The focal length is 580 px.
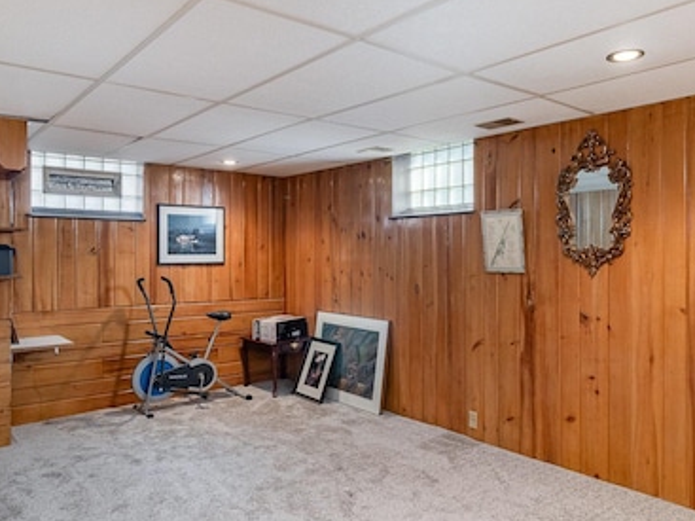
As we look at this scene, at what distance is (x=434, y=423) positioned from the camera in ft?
15.8

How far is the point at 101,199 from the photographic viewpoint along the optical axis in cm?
548

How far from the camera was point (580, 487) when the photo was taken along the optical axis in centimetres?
350

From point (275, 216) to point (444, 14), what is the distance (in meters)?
4.65

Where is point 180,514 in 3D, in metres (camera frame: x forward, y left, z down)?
(3.22, 0.91, 1.40)

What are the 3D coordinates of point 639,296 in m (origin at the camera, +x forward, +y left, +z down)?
(3.44, -1.78, 0.22)

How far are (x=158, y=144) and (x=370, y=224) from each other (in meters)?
1.98

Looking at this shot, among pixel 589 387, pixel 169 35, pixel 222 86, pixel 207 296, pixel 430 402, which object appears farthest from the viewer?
pixel 207 296

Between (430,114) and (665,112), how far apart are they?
1.37m

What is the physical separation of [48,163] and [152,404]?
2365mm

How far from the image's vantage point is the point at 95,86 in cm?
317

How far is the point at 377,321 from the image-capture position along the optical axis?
538 centimetres

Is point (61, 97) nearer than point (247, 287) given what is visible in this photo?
Yes

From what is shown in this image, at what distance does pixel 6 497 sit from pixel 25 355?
5.91 feet

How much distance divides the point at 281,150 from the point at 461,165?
1519 mm

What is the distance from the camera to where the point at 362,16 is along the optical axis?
2198mm

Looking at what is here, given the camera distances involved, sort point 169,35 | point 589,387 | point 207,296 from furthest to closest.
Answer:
point 207,296, point 589,387, point 169,35

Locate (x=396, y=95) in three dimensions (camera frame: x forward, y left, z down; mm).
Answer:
(3234, -281, -924)

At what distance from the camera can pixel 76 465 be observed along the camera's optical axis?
399 cm

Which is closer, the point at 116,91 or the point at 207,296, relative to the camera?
the point at 116,91

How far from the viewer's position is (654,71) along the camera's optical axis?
9.03 ft

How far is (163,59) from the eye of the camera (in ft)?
8.94

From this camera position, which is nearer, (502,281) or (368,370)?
(502,281)
